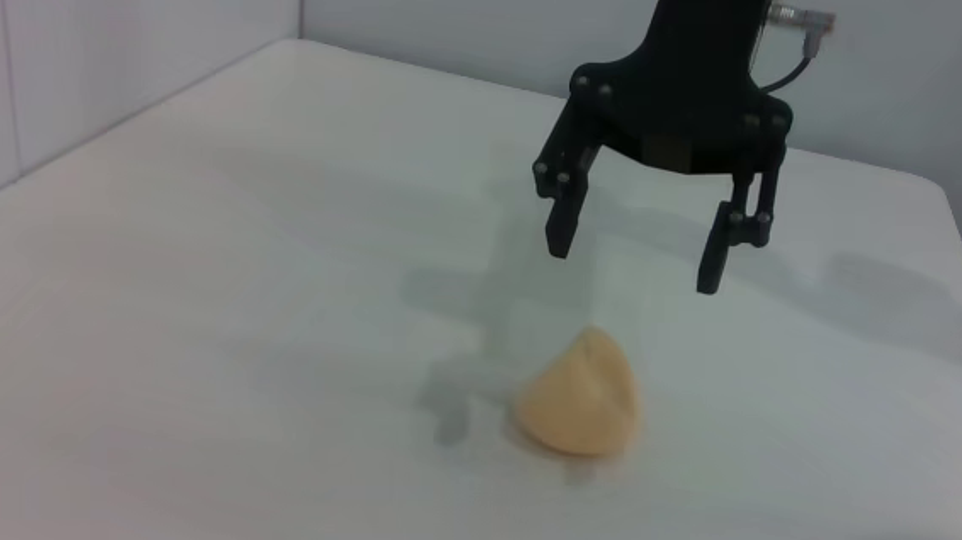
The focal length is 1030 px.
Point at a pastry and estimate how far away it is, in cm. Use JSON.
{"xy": [580, 394], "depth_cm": 46.3}
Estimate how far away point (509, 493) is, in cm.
44.3
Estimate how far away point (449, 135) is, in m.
0.792
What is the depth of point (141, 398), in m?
0.457
